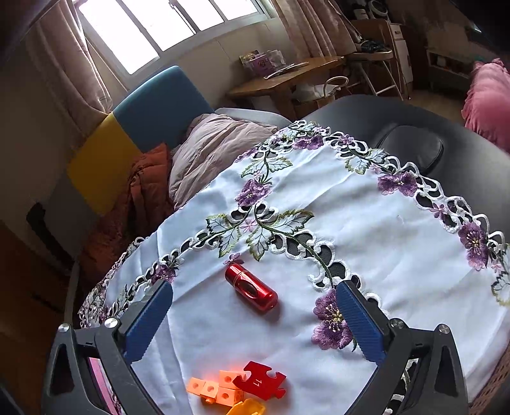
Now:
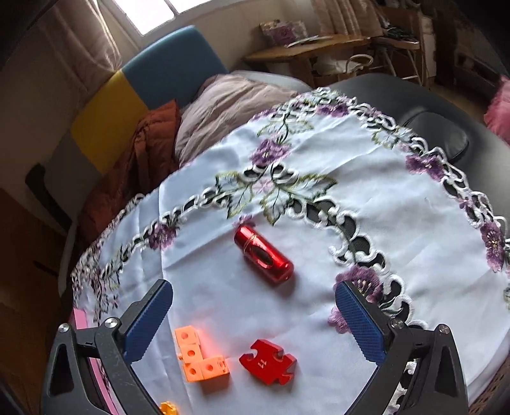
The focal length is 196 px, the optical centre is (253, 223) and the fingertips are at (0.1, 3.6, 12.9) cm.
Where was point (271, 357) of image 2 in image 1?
[265, 376]
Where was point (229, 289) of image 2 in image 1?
[223, 320]
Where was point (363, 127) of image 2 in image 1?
[337, 156]
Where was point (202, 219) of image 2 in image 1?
[197, 259]
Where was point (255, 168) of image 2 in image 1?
[240, 209]
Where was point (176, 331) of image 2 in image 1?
[181, 358]
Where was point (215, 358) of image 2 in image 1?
[215, 381]
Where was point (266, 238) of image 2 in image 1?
[252, 273]
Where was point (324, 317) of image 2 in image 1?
[307, 337]
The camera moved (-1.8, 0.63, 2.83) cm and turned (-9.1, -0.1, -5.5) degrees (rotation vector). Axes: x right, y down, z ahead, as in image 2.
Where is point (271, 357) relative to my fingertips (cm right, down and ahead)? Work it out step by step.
Same point in image 1: (265, 376)
Lens distortion: too large to triangulate
Depth ≈ 12.8 cm
Right of the camera ≈ 1.4 cm
Down from the camera ≈ 10.6 cm
From the fingertips = (right, down, depth) - fingertips = (1.4, 10.6, 12.8) - (0.1, 3.6, 12.9) = (1.3, 7.0, -0.1) cm
Between the fingers? no
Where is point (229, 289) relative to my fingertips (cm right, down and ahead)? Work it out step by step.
Same point in image 1: (223, 320)
Lens distortion: too large to triangulate
Depth ≈ 19.8 cm
Right of the camera ≈ -2.6 cm
Down from the camera ≈ 7.0 cm
From the fingertips = (right, down, depth) - fingertips = (-2.6, 7.0, 19.8) - (0.1, 3.6, 12.9) = (-2.7, 3.4, 6.9) cm
Between the fingers? no
